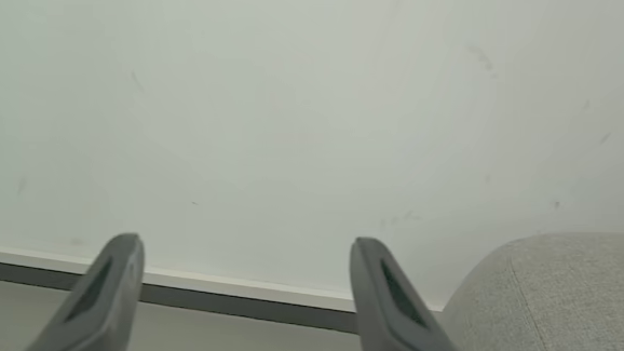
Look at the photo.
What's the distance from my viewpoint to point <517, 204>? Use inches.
I'd estimate 27.7 in.

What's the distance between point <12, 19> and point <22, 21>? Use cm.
~1.4 cm

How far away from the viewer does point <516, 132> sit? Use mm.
Approximately 665 mm.

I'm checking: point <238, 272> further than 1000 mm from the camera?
no

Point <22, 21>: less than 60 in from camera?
yes

